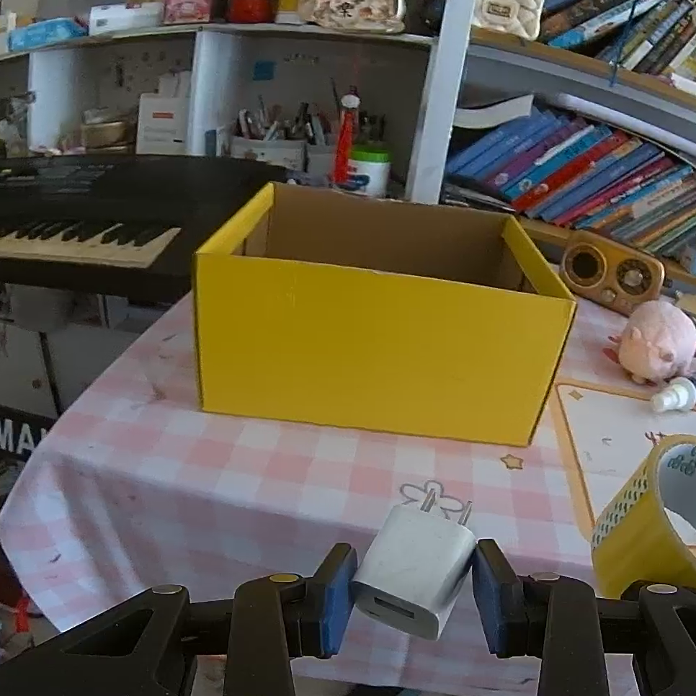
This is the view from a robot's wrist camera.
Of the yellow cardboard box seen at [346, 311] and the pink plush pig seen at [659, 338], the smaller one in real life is the pink plush pig.
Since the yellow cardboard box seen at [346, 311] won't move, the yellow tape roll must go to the left in the image to meet it.
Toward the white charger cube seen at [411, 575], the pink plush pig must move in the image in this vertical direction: down.
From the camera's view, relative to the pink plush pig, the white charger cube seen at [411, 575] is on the left.
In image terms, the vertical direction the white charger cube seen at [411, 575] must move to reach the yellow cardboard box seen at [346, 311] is up.
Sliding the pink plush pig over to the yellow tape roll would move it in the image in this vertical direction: down.
